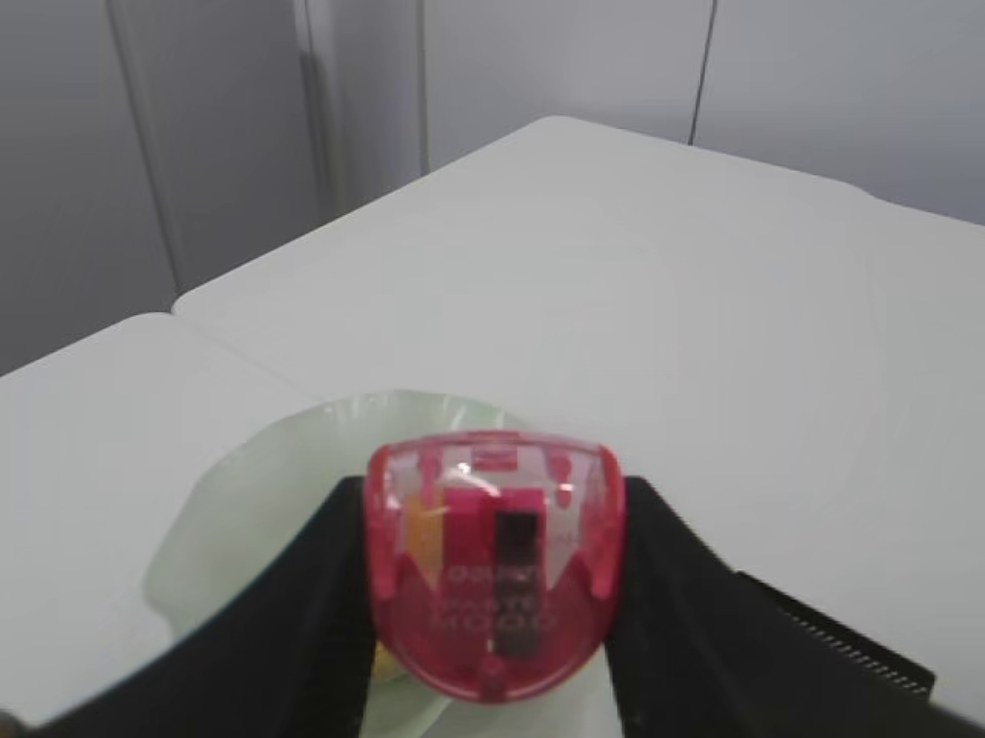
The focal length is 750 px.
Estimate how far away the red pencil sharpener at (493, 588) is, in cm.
10.2
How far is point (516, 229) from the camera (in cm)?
79.3
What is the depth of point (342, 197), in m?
1.61
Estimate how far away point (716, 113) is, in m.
1.00
